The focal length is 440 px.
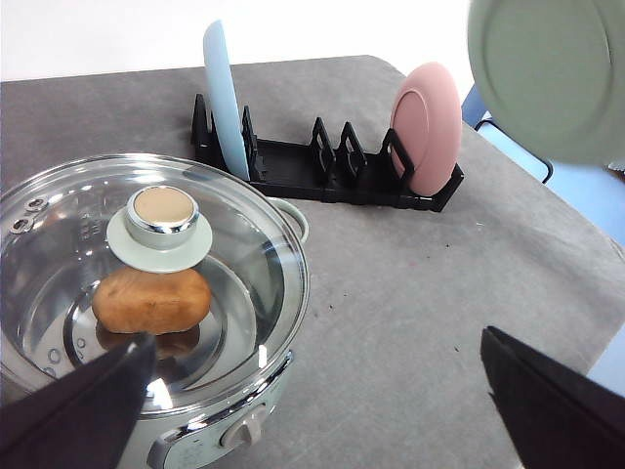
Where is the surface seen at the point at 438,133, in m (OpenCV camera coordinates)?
(0.153, -0.136, 0.600)

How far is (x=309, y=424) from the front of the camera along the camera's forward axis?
1.416 feet

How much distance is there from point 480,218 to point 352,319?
36.5 centimetres

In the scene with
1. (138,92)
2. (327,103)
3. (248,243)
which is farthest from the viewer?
(327,103)

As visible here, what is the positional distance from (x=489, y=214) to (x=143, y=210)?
2.126ft

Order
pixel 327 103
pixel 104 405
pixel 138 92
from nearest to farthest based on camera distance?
pixel 104 405 → pixel 138 92 → pixel 327 103

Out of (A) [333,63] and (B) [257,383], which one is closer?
(B) [257,383]

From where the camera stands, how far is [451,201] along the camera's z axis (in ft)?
2.575

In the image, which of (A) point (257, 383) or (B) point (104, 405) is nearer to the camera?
(B) point (104, 405)

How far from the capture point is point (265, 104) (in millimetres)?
815

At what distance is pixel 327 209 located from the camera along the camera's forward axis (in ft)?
2.185

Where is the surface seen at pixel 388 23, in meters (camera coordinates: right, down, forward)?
(0.154, -0.515, 1.093)

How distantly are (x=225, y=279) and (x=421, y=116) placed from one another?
362 millimetres

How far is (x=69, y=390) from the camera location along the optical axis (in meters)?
0.080

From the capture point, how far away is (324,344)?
0.499m

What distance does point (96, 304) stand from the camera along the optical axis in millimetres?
362

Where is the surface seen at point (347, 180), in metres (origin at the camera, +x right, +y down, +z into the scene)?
(0.034, -0.084, 0.691)

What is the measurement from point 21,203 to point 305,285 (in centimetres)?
22.4

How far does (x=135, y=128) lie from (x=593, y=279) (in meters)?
0.774

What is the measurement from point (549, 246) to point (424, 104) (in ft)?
1.196

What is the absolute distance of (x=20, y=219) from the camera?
331 millimetres

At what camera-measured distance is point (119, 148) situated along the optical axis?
2.017 ft

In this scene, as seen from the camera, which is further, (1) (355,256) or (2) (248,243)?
(1) (355,256)
